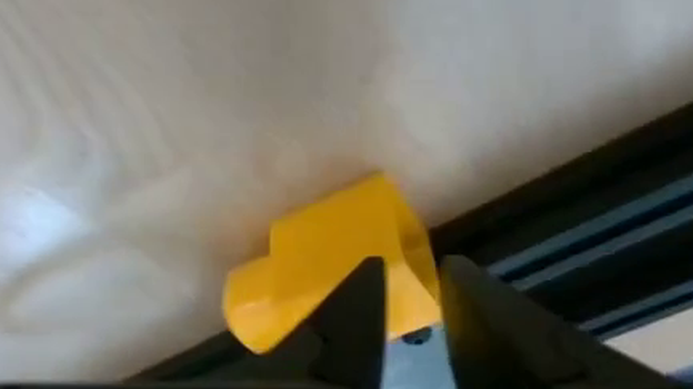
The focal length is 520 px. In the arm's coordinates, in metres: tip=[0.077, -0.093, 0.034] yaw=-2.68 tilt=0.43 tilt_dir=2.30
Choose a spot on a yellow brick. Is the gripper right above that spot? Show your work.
Yellow brick: pixel (328, 268)
Going straight down, the gripper lands at: (391, 188)
Offset right in the image: about -0.017 m
Offset up in the image: about -0.013 m
Image right, in the arm's axes = (cos(yaw), sin(yaw)) = (cos(-2.68), sin(-2.68)) = (-0.895, -0.445)
Image up, in the arm's axes = (-sin(yaw), cos(yaw)) = (0.445, -0.895)
Move = offset right * image right + offset up * image up = -0.017 * (-0.895, -0.445) + (-0.013) * (0.445, -0.895) = (0.009, 0.019) m
Goal = tip + move = (0.077, -0.093) + (0.009, 0.019) = (0.086, -0.074) m
Length of the move = sqrt(0.009^2 + 0.019^2) = 0.021 m
Lined up (within 0.02 m)? 0.021 >= 0.02, so no
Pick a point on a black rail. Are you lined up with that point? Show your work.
Black rail: pixel (647, 223)
Going straight down, the gripper lands at: (391, 188)
Offset right in the image: about 0.067 m
Offset up in the image: about -0.011 m
Image right, in the arm's axes = (cos(yaw), sin(yaw)) = (cos(-2.68), sin(-2.68)) = (-0.895, -0.445)
Image up, in the arm's axes = (-sin(yaw), cos(yaw)) = (0.445, -0.895)
Move = offset right * image right + offset up * image up = 0.067 * (-0.895, -0.445) + (-0.011) * (0.445, -0.895) = (-0.065, -0.020) m
Goal = tip + move = (0.077, -0.093) + (-0.065, -0.020) = (0.012, -0.113) m
Length of the move = sqrt((-0.065)^2 + (-0.020)^2) = 0.068 m
Lined up (within 0.02 m)? 0.068 >= 0.02, so no
